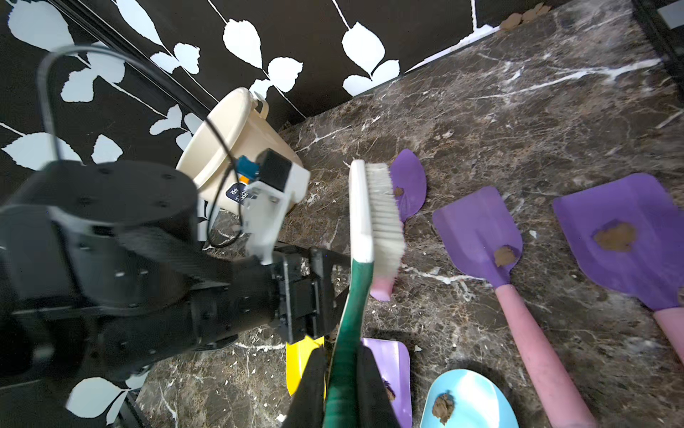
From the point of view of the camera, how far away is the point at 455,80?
0.39m

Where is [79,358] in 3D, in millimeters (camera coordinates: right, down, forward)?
(-145, 72, 134)

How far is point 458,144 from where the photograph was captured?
338mm

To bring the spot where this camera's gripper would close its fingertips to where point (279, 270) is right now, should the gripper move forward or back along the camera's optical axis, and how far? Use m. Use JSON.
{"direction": "forward", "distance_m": 0.097}

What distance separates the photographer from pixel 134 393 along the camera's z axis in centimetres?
58.1

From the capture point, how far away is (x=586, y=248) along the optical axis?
0.675 ft

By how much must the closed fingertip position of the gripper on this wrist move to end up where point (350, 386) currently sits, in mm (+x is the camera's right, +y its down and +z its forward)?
(3, -2, -20)

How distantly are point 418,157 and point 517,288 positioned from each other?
0.687 feet

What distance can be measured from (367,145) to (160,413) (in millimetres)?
642

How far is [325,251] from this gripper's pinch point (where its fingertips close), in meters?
0.10

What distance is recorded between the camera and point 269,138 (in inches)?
16.94

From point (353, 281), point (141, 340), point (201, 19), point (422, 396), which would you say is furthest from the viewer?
point (201, 19)

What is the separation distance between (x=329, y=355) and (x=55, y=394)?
0.837ft

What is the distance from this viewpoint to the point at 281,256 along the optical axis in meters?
0.19

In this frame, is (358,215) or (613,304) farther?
(613,304)

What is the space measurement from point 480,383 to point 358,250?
0.607ft

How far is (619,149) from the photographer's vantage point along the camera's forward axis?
0.760ft

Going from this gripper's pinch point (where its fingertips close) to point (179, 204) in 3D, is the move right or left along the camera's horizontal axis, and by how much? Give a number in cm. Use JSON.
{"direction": "left", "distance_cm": 8.4}

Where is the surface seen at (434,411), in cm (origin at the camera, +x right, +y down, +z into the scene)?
(8.8, 16.2, 21.8)

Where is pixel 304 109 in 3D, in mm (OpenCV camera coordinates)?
(-94, -284, 664)

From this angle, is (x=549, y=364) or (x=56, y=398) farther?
(x=549, y=364)

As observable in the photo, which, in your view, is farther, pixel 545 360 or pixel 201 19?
pixel 201 19

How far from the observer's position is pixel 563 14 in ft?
1.07

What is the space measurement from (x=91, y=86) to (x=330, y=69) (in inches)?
22.49

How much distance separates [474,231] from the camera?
26.8 centimetres

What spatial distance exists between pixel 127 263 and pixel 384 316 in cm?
25.8

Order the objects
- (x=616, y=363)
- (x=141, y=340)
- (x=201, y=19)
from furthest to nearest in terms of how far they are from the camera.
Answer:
(x=201, y=19)
(x=616, y=363)
(x=141, y=340)
